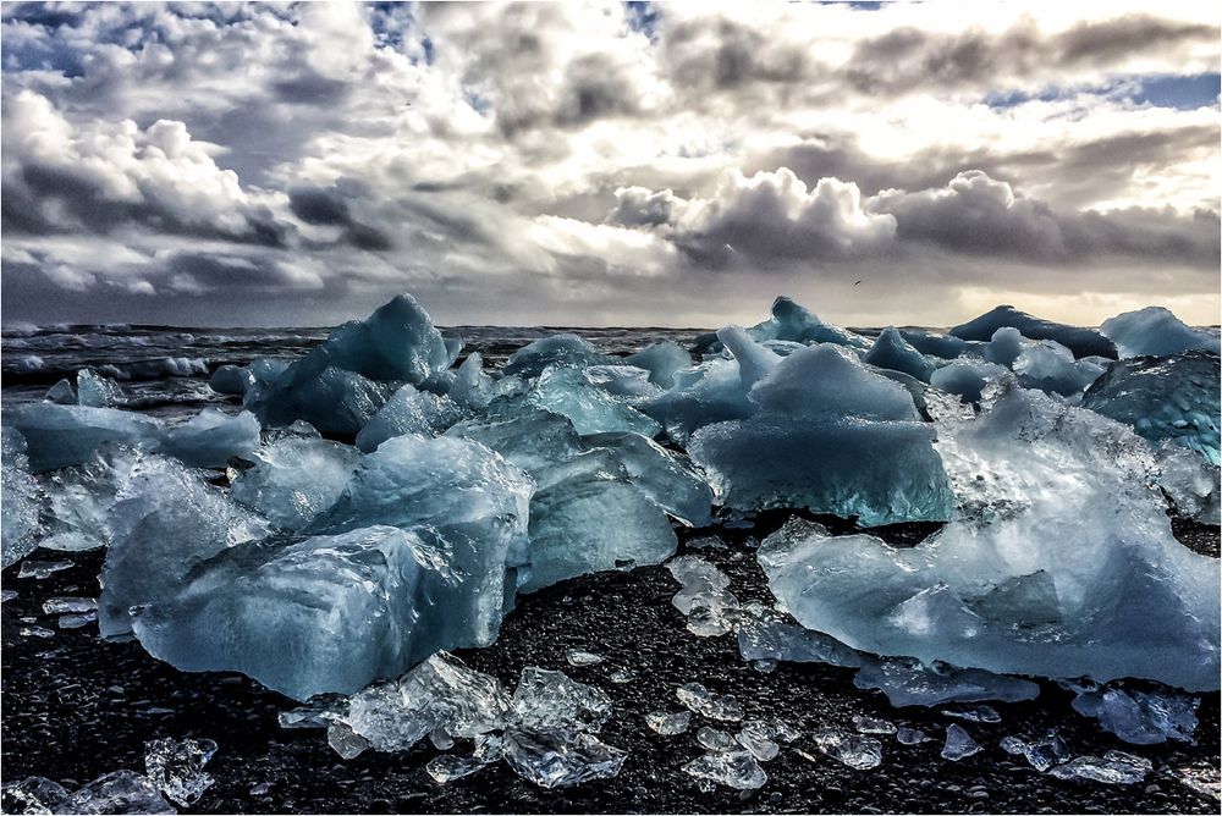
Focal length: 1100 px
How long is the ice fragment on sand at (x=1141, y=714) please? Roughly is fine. around 24 cm
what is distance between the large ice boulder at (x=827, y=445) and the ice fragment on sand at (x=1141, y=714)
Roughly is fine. around 142 cm
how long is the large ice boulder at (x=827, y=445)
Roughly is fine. around 77 cm
